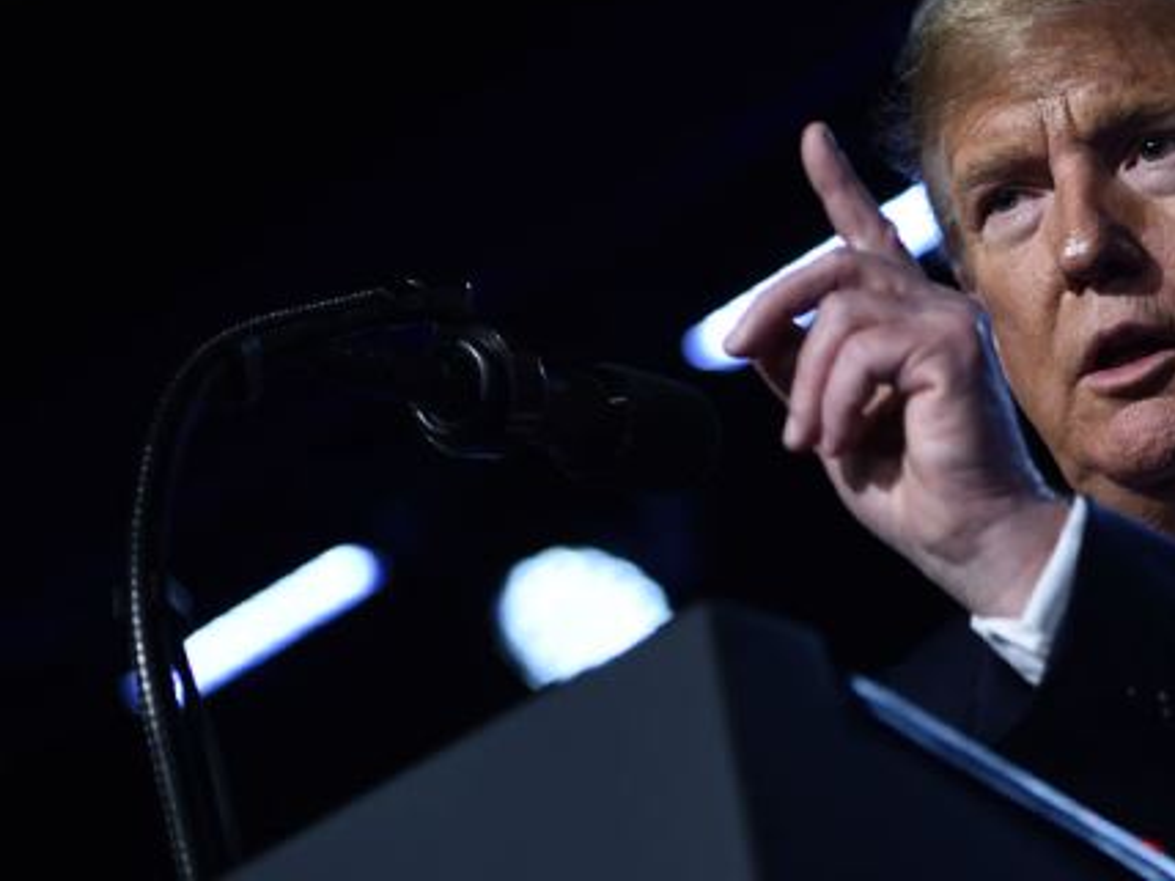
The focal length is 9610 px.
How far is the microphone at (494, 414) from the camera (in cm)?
356.4
